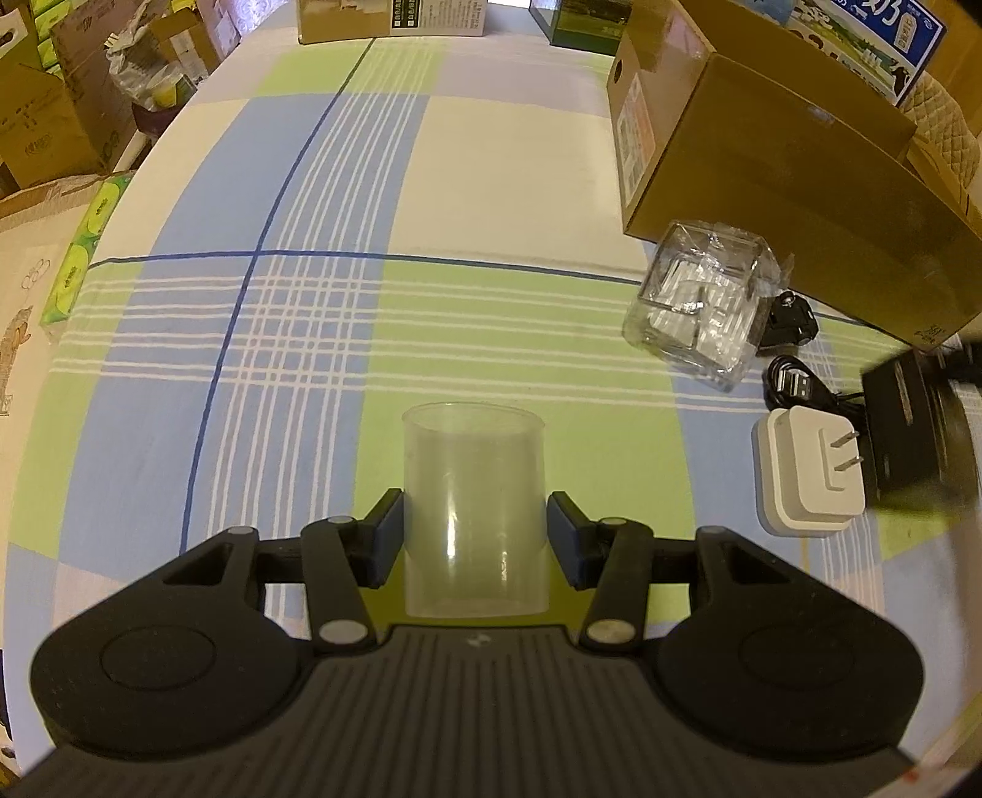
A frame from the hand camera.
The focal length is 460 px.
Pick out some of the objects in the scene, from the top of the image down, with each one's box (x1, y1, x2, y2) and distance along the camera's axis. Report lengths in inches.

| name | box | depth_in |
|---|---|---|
| dark green box | [530, 0, 631, 55] | 13.5 |
| brown cardboard box | [296, 0, 487, 44] | 11.9 |
| clear plastic bag | [622, 222, 791, 391] | 8.2 |
| black cable | [763, 355, 867, 434] | 7.9 |
| white power adapter | [756, 406, 865, 537] | 6.7 |

